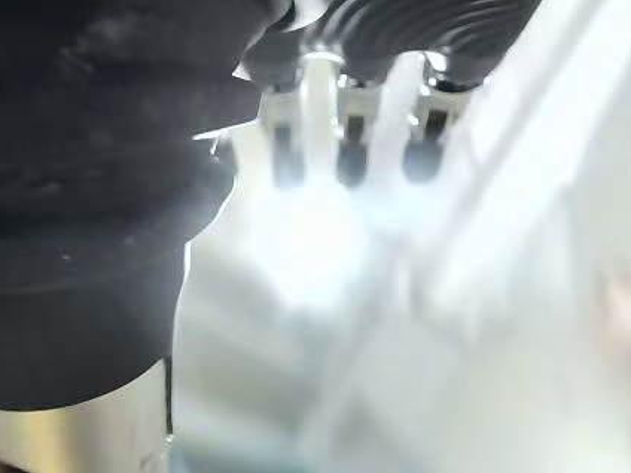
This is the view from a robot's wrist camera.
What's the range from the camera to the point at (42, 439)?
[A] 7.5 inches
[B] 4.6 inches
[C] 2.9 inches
[C] 2.9 inches
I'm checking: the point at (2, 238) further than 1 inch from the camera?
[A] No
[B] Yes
[B] Yes
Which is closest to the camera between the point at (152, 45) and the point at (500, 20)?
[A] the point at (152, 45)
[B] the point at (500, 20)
[A] the point at (152, 45)
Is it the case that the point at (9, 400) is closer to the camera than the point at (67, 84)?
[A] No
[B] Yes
[A] No
